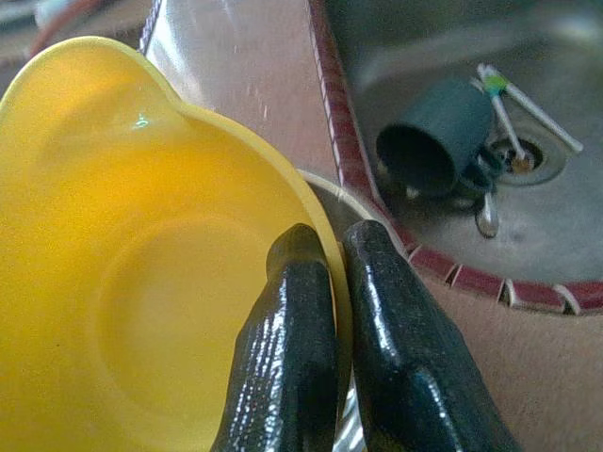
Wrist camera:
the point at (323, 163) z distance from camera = 19.9 centimetres
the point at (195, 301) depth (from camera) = 14.3 centimetres
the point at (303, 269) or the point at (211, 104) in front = the point at (303, 269)
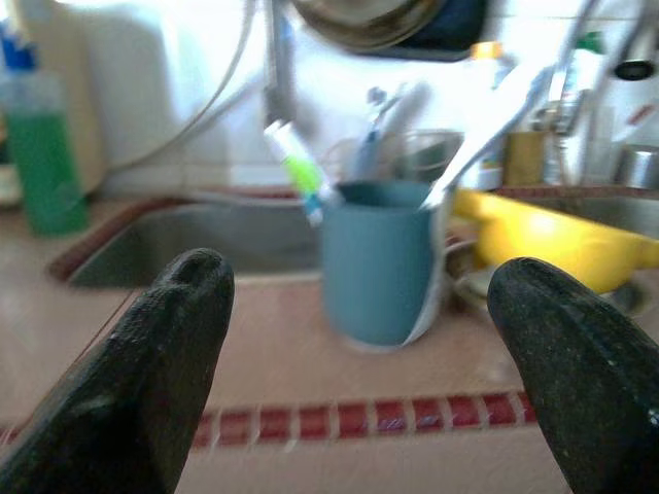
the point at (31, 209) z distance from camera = 45.1 centimetres
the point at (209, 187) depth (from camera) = 69.8 centimetres
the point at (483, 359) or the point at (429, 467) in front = the point at (429, 467)
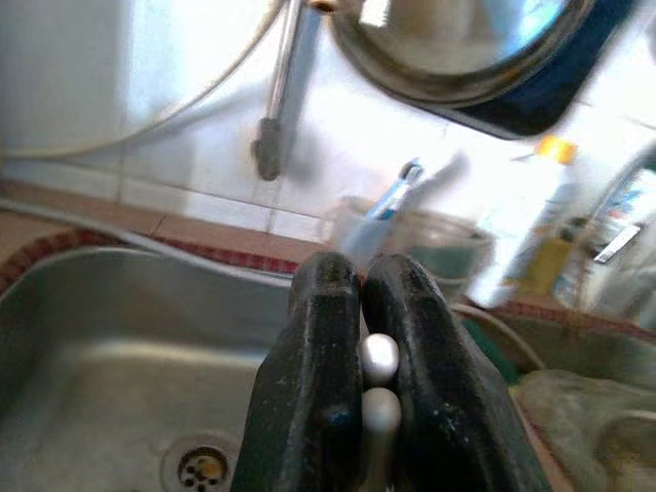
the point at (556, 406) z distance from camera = 56.3 centimetres
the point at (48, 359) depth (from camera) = 41.9 centimetres
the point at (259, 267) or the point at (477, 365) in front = the point at (477, 365)
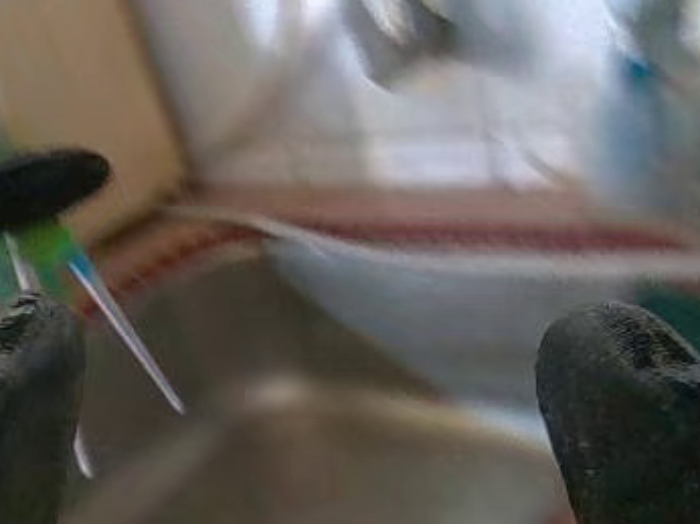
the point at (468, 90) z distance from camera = 57.2 centimetres
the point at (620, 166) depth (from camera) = 46.5 centimetres
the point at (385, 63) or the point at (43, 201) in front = the point at (43, 201)
